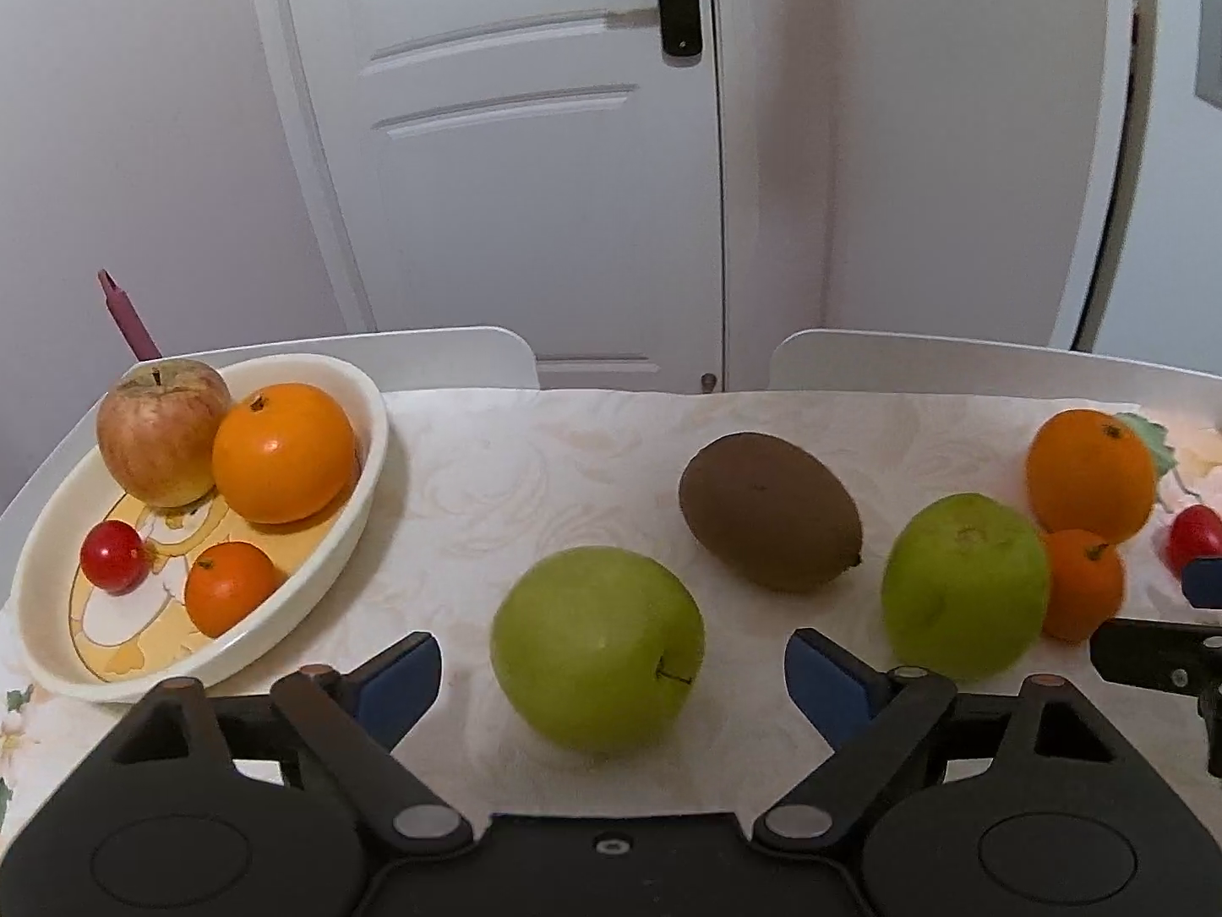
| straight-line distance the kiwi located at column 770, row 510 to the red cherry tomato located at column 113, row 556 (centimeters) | 26 |
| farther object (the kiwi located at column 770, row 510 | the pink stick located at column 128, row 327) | pink stick |
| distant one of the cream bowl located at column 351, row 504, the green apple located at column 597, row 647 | cream bowl |
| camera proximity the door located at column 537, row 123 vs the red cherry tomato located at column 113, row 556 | red cherry tomato |
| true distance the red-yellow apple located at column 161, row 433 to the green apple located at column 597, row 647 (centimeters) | 21 |
